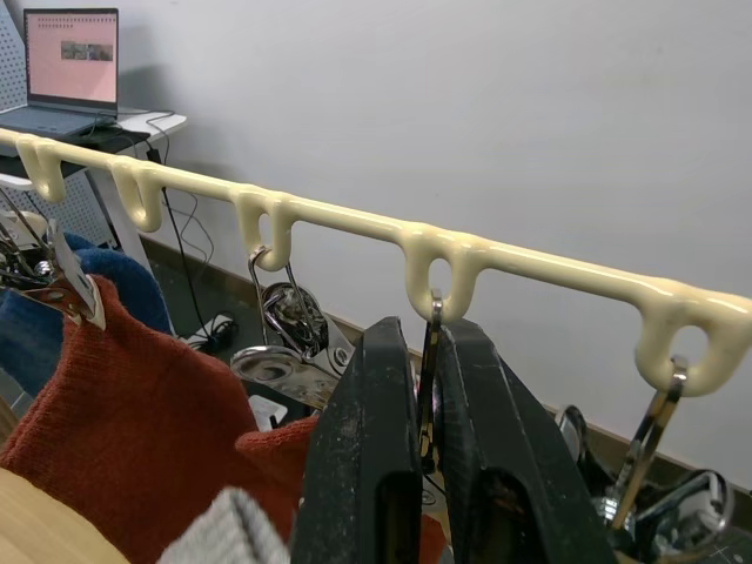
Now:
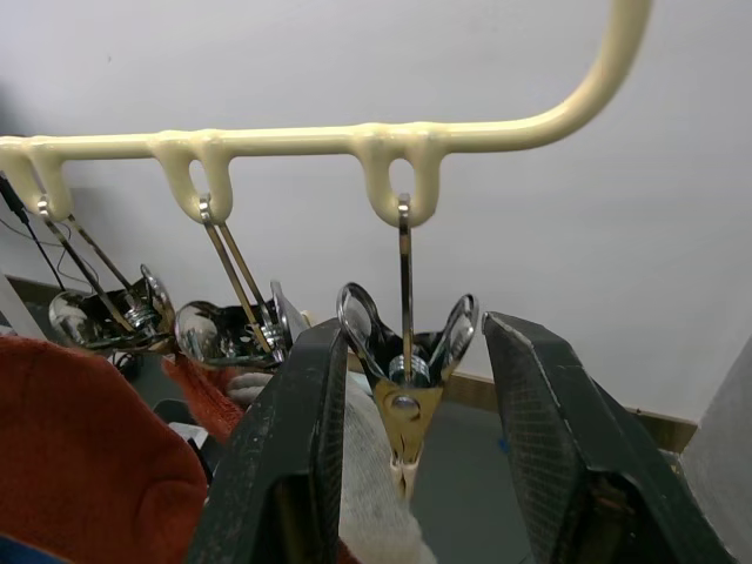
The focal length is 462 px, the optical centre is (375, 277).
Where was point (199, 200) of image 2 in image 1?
moved
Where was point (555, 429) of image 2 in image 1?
on the gripper
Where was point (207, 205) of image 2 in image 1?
moved
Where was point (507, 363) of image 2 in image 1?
on the gripper
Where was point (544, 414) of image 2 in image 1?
on the gripper
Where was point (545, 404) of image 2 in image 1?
on the gripper
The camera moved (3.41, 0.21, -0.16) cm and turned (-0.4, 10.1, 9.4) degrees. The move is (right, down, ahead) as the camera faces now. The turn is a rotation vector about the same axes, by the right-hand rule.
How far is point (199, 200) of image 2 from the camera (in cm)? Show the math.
Same point in image 1: it moved, so can't triangulate
Depth ≈ 13.7 cm
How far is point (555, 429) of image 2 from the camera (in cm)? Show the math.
Same point in image 1: it moves with the camera, so can't triangulate
Depth ≈ 6.7 cm
